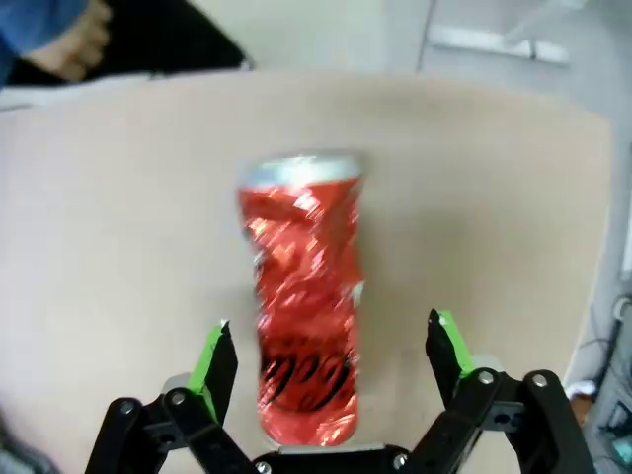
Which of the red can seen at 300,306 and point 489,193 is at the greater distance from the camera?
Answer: It's point 489,193.
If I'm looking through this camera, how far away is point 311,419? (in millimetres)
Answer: Estimated at 149 mm.
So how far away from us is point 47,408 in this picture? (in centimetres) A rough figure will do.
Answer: Approximately 24 cm.
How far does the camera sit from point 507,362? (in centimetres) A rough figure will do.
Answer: 18 cm.
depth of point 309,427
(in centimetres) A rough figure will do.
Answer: Around 15 cm.
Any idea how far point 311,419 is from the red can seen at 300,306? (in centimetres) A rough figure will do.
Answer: They're about 5 cm apart.
